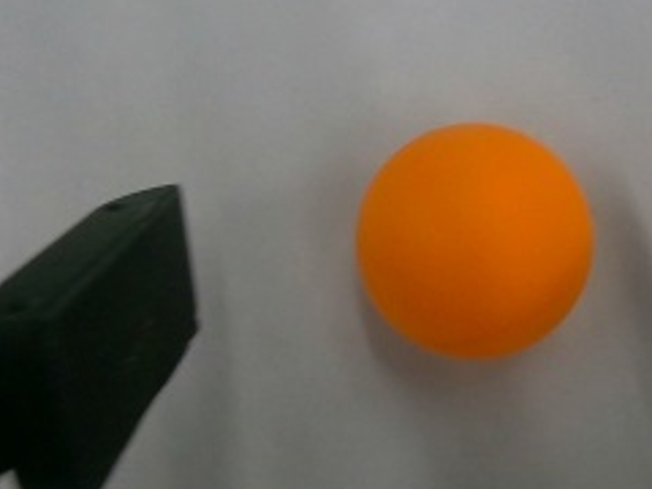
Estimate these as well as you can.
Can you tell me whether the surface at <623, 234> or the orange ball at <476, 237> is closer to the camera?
The orange ball at <476, 237>, it seems.
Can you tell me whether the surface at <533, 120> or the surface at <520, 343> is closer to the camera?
The surface at <520, 343>, it seems.
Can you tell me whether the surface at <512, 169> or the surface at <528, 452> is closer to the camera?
The surface at <512, 169>, it seems.
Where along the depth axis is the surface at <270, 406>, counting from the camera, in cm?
Its depth is about 12.6 centimetres.
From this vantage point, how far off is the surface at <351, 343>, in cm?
I'd estimate 12.4 centimetres.
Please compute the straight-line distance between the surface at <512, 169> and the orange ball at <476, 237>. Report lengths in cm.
roughly 1.1 centimetres
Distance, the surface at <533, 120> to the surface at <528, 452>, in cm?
I'd say 6.8 centimetres.
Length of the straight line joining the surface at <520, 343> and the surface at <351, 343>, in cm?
Around 4.0 centimetres.
